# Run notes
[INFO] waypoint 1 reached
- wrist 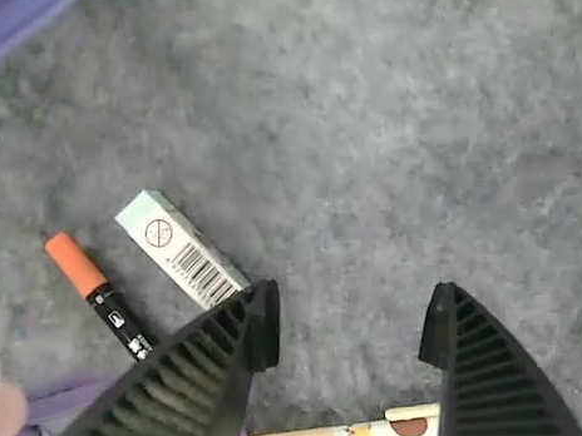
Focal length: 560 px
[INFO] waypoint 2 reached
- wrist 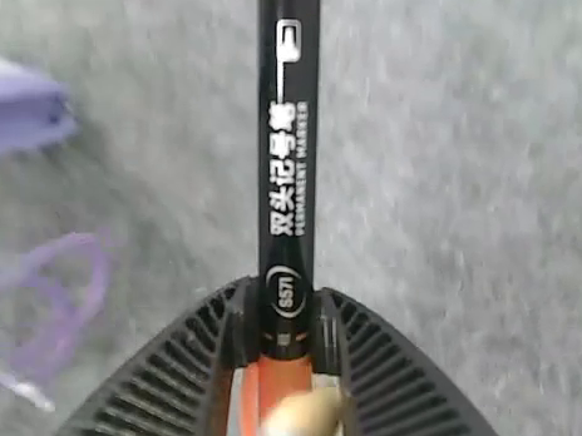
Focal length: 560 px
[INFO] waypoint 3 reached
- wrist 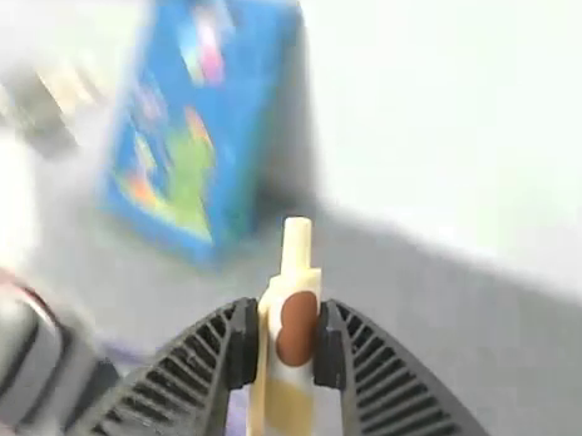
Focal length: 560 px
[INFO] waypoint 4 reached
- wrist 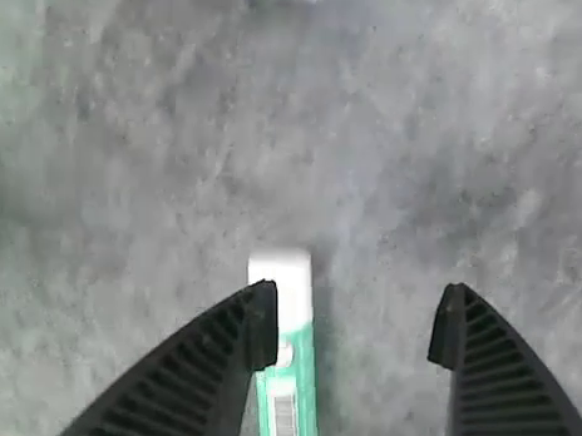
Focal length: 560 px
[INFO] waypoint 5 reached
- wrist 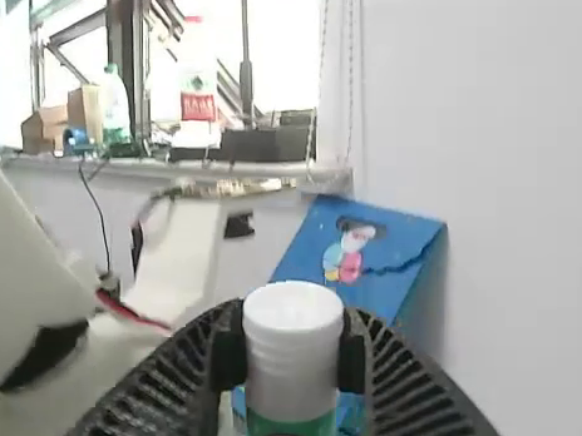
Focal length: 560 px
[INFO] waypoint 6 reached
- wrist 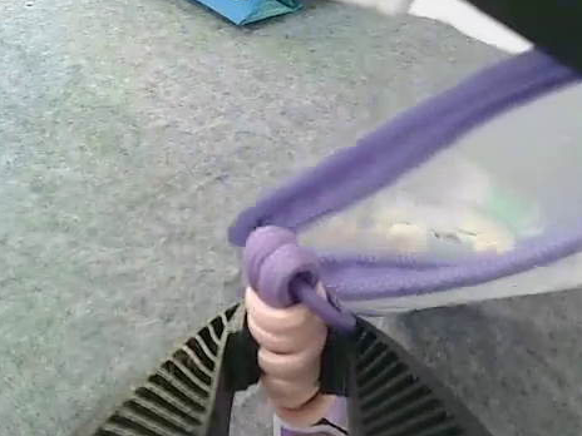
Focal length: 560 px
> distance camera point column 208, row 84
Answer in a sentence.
The camera sees point column 208, row 84 at a depth of 48.8 cm.
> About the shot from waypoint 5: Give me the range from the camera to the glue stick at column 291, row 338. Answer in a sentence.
As far as I can tell, the glue stick at column 291, row 338 is 11.3 cm from the camera.
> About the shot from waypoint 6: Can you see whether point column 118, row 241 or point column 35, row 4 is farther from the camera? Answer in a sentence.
Of point column 118, row 241 and point column 35, row 4, the more distant from the viewpoint is point column 35, row 4.
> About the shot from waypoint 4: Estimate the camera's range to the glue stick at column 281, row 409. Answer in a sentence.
The distance from the camera to the glue stick at column 281, row 409 is 18.0 cm.
